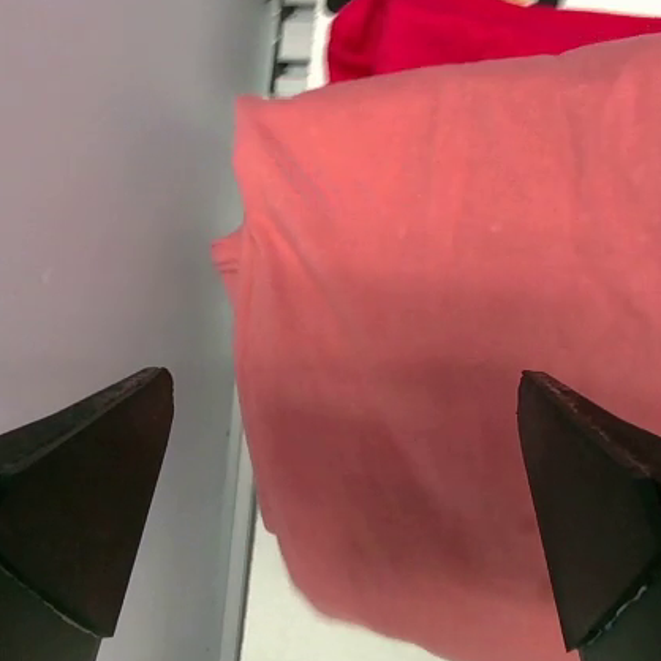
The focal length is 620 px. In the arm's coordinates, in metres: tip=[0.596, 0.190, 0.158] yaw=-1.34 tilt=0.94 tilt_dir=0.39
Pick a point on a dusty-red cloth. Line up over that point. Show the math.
Dusty-red cloth: pixel (582, 245)
Going straight down, the gripper lands at: (395, 368)
Error right in the image: about 0.064 m
Error up in the image: about 0.040 m
Image right, in the arm's axes = (cos(yaw), sin(yaw)) = (cos(-1.34), sin(-1.34)) = (0.229, -0.973)
Image up, in the arm's axes = (-sin(yaw), cos(yaw)) = (0.973, 0.229)
Move = error right * image right + error up * image up = 0.064 * (0.229, -0.973) + 0.040 * (0.973, 0.229) = (0.054, -0.053) m
Goal = tip + move = (0.596, 0.190) + (0.054, -0.053) = (0.650, 0.137) m
Distance to move = sqrt(0.054^2 + (-0.053)^2) = 0.076 m
Lined up before the move (within 0.02 m)? 0.076 >= 0.02, so no
